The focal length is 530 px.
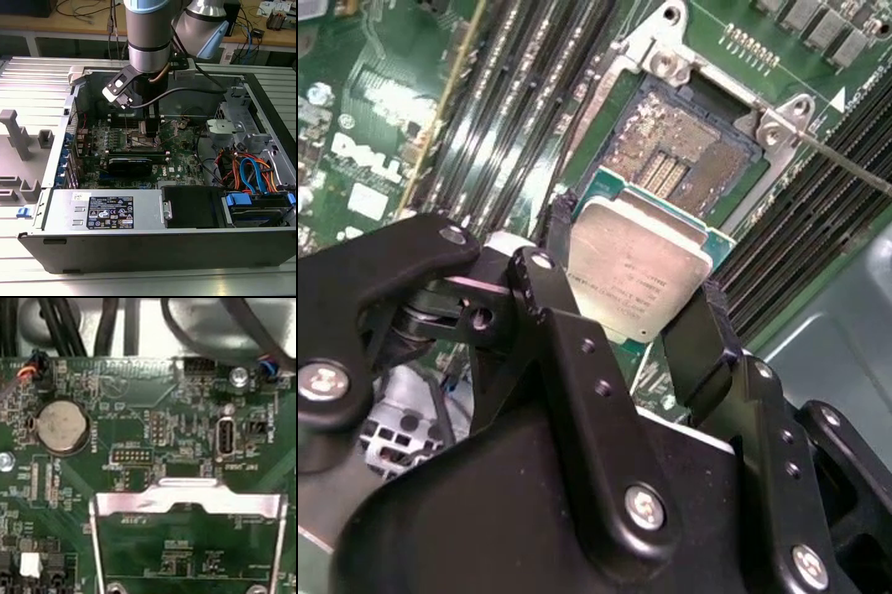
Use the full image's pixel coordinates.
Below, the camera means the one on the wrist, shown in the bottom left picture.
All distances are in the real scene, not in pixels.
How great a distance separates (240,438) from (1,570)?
10.4cm

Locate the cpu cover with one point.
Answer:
(153,501)

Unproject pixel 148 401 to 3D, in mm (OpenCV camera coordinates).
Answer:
(0, -18, 217)

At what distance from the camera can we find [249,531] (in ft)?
0.67

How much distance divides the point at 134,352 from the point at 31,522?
3.40 inches

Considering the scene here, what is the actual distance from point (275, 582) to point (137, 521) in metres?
0.06

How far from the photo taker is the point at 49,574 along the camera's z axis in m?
0.20

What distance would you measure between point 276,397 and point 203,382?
30mm

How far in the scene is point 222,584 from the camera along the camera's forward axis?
0.20 meters

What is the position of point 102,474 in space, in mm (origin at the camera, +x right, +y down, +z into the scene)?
(-18, 12, 214)

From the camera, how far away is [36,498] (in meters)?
0.21

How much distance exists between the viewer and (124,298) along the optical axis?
0.24 meters

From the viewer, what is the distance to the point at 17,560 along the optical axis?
0.661 ft

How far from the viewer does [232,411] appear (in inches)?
7.95

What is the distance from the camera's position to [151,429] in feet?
0.71
